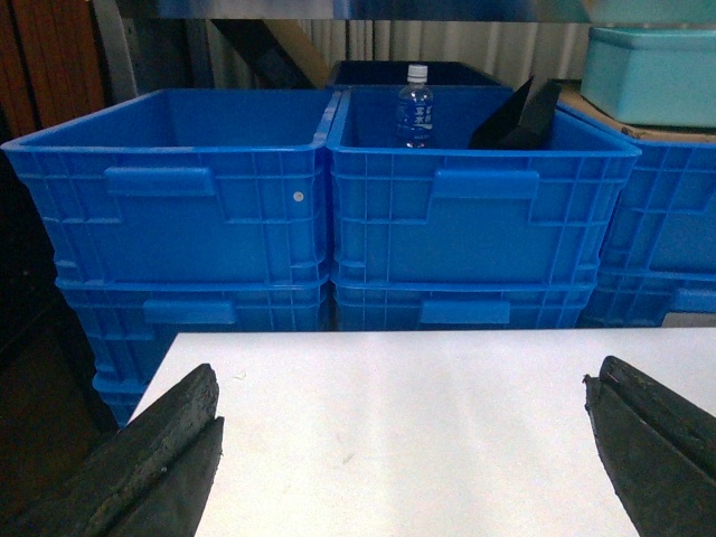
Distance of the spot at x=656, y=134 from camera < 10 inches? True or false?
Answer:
false
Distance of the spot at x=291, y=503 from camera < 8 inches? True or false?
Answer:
false
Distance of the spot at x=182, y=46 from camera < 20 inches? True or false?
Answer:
false
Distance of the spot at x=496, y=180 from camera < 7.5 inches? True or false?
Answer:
false
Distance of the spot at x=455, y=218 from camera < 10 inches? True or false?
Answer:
false
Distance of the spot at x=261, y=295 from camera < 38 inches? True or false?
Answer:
true
